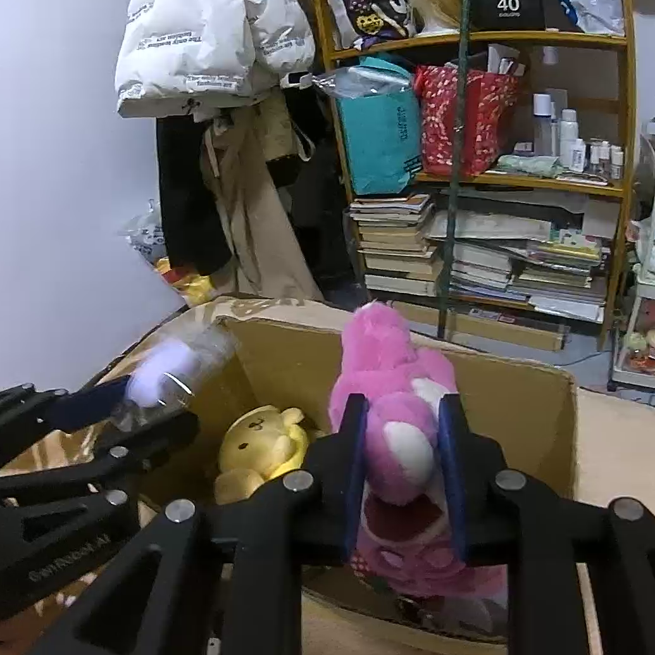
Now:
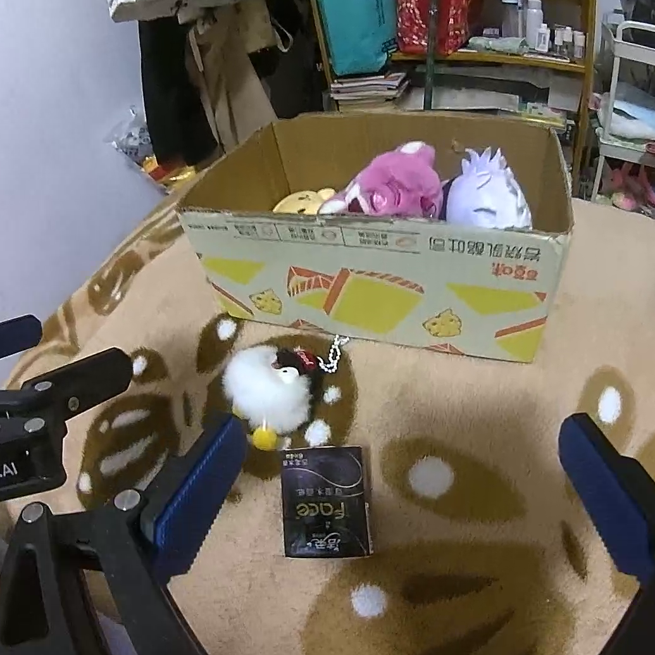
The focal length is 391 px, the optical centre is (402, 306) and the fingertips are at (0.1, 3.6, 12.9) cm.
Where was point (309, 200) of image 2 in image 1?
[262, 428]
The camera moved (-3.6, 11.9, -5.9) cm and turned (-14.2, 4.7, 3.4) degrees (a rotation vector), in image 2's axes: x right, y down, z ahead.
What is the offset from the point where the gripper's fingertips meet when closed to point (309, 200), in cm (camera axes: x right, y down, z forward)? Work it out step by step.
In image 1: (262, 428)
Lens distortion: too large to triangulate
Depth by eye ≈ 30.1 cm
Right of the camera ≈ -7.6 cm
Down from the camera ≈ -8.6 cm
From the fingertips = (right, down, depth) - fingertips = (-7.6, -8.6, 30.1) - (0.1, 3.6, 12.9) = (-7.7, -12.2, 17.2) cm
Between the fingers? no
